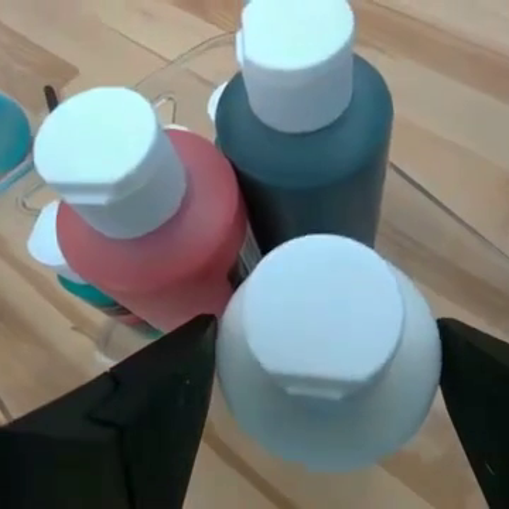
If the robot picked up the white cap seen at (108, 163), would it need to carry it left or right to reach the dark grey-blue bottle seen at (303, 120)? Right
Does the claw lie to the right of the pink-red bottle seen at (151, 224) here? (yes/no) Yes
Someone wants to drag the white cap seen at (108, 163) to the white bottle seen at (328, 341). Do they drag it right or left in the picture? Right
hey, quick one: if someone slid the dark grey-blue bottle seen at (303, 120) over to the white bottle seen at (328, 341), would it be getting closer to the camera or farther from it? Closer
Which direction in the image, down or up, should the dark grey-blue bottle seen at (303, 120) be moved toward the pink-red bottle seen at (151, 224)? Down
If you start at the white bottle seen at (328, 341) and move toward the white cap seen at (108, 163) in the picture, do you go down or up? Up
